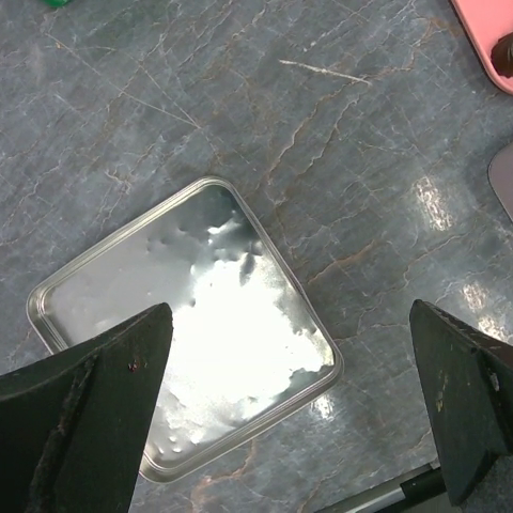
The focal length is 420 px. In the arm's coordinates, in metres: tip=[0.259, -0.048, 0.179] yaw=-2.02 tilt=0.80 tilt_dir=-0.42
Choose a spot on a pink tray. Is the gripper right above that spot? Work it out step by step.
Pink tray: at (488, 20)
Going straight down, the gripper lands at: (298, 264)
Gap right in the image ≈ 0.135 m
Gap up in the image ≈ 0.174 m
Image right, in the arm's axes = (cos(yaw), sin(yaw)) = (cos(-2.02), sin(-2.02)) = (-0.434, -0.901)
Image up, in the arm's axes = (-sin(yaw), cos(yaw)) = (0.901, -0.434)
Move = gap right · image right + gap up · image up = 0.135 · (-0.434, -0.901) + 0.174 · (0.901, -0.434) = (0.098, -0.197) m
New position = tip + move = (0.259, -0.048) + (0.098, -0.197) = (0.357, -0.245) m
Distance to move = √(0.098² + (-0.197)²) = 0.220 m
Lined up (within 0.02 m)? 0.220 ≥ 0.02, so no
